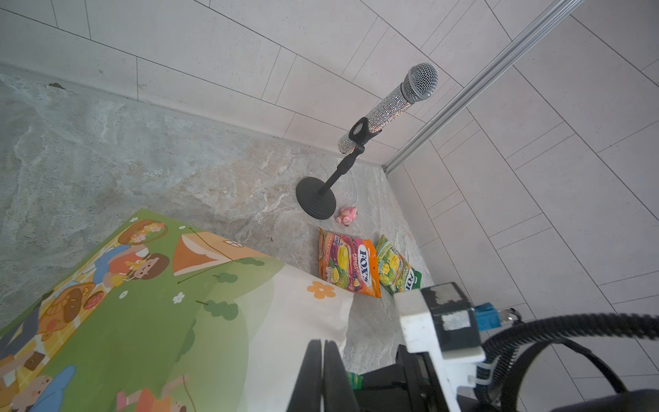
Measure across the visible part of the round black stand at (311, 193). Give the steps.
Actual size ≈ 11.4 cm
Edge pixels: (300, 181), (331, 215)
Size in pixels = √((331 − 300)² + (215 − 181)²) = 46 px
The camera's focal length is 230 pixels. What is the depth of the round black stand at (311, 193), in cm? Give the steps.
Distance = focal length × actual size ÷ size in pixels = 230 × 11.4 ÷ 46 = 57.0 cm
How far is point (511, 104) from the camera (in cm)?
62.1
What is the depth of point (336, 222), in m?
0.595
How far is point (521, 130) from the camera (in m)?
0.606
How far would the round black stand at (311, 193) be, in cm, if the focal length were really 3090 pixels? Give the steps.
Distance = focal length × actual size ÷ size in pixels = 3090 × 11.4 ÷ 46 = 765.8 cm
